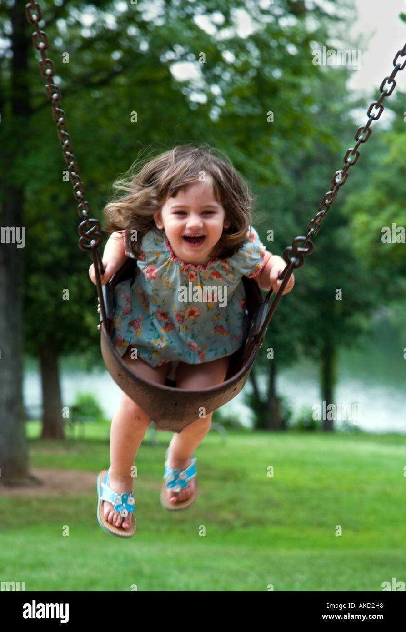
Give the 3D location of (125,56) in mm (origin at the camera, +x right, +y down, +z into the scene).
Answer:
(-854, -2867, 8227)

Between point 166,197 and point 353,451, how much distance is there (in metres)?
14.1

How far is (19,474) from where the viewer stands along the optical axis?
989cm

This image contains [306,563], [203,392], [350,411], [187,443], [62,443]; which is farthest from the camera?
[350,411]

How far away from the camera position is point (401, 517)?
10.2 metres

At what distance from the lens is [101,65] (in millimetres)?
9211

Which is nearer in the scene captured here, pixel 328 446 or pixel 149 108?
pixel 149 108

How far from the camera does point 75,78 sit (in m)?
9.14

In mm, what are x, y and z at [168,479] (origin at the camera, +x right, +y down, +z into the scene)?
(-130, 616, 2811)

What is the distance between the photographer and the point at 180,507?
9.45 ft

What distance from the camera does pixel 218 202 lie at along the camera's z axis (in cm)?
236

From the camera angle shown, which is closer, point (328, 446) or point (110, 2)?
point (110, 2)

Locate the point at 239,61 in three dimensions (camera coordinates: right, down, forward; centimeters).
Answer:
(42, -290, 848)

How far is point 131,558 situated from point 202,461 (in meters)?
6.35

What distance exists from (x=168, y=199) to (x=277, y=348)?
17547mm

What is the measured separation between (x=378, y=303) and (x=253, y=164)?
1306cm

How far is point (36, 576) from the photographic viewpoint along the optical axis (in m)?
6.76

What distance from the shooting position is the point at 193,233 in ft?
7.66

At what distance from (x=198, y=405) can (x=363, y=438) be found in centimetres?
1862

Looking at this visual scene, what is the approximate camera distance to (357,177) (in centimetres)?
2134

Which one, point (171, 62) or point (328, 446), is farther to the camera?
point (328, 446)

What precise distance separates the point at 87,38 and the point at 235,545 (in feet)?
20.2

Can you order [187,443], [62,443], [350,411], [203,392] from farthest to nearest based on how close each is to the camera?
[350,411] > [62,443] > [187,443] > [203,392]
